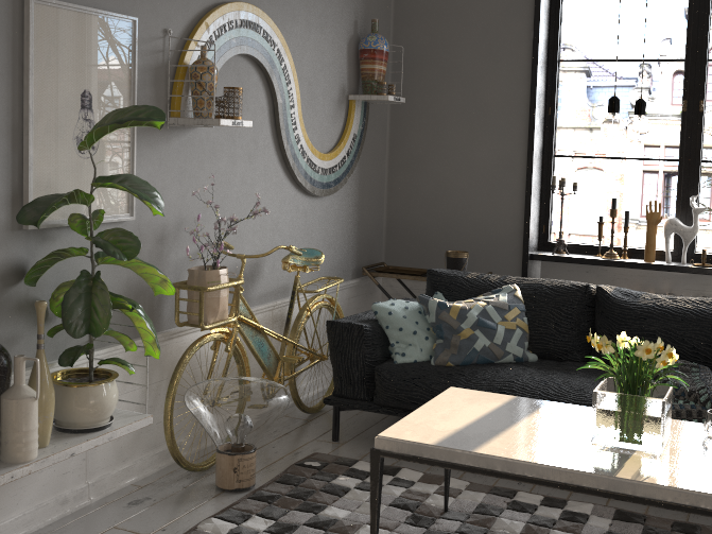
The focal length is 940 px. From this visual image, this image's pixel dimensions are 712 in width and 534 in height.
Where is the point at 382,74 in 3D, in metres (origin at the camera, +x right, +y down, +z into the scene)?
(0.16, -1.13, 5.49)

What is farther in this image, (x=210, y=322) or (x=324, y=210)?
(x=324, y=210)

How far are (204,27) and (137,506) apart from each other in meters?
2.02

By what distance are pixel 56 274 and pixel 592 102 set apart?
1352 inches

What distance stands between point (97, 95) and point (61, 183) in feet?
1.24

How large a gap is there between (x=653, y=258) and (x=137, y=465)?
3187 mm

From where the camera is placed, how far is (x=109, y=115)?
3.28 metres

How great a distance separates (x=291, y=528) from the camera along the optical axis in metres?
3.49

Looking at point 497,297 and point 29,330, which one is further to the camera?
point 497,297

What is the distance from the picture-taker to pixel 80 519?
11.7 feet

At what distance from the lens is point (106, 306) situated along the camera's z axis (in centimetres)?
319

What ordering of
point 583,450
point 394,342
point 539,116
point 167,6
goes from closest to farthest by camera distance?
point 583,450 → point 167,6 → point 394,342 → point 539,116

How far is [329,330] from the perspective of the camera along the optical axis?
453cm

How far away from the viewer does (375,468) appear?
3011mm

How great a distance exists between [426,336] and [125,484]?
4.99 ft

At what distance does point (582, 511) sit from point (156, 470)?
1.78m

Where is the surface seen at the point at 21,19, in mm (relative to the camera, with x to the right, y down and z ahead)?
(-1139, -843, 3177)

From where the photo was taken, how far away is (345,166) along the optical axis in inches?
215

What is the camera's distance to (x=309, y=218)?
17.0 ft

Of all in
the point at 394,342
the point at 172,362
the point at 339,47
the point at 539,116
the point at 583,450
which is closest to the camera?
the point at 583,450

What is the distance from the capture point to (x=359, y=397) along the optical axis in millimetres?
4481

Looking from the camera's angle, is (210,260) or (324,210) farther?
(324,210)

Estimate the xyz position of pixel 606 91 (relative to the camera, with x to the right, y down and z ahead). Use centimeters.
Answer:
(955, -668, 3538)
